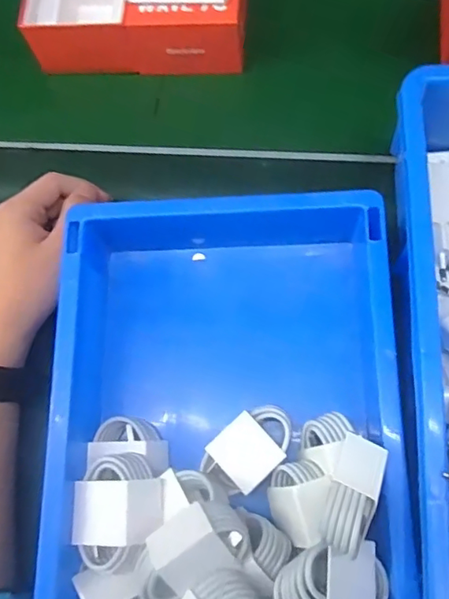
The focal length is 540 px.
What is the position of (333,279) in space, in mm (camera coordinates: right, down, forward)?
(81, -14, 390)

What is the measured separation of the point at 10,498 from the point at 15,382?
0.078m

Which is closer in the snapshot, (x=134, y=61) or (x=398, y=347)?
(x=398, y=347)

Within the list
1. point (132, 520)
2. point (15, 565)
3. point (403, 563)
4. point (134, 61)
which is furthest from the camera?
point (134, 61)

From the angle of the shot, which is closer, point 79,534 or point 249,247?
point 79,534

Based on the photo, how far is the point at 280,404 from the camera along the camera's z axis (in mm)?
374

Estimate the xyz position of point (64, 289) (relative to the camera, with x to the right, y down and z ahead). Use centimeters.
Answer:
(-10.2, -0.6, 34.7)

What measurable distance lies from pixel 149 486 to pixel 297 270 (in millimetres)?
183

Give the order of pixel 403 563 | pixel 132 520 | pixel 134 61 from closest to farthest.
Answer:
pixel 403 563
pixel 132 520
pixel 134 61

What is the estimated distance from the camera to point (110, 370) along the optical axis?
0.380m

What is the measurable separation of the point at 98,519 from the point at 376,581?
161mm

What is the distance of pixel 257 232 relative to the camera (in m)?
0.407

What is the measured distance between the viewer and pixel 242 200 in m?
0.356

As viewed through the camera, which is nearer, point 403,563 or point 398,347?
point 403,563

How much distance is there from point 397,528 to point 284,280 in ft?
0.602

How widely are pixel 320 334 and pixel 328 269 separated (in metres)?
0.049

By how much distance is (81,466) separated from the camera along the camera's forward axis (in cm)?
33.8

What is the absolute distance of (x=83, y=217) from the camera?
1.188 feet

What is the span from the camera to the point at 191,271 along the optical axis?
0.401m

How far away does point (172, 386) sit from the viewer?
38.1cm

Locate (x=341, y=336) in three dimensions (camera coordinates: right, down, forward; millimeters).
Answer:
(84, 27, 378)

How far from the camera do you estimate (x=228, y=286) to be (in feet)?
1.311

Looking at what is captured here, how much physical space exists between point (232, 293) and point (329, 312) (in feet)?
0.238
